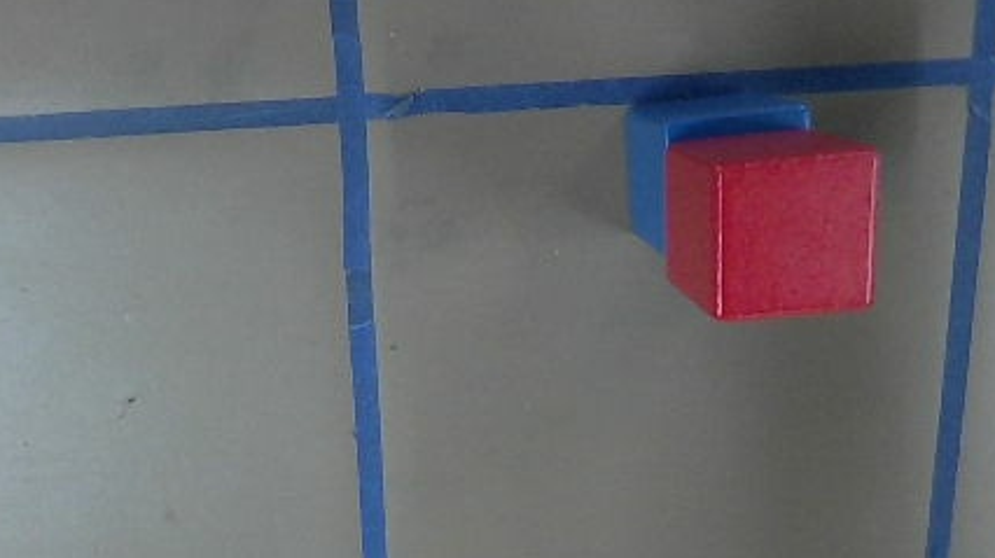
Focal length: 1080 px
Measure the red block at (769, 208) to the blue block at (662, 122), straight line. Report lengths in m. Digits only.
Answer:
0.057
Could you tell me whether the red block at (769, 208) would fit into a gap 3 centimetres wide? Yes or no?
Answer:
no
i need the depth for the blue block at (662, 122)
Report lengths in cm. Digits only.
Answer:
36.5
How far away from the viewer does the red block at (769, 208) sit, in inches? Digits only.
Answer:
12.7
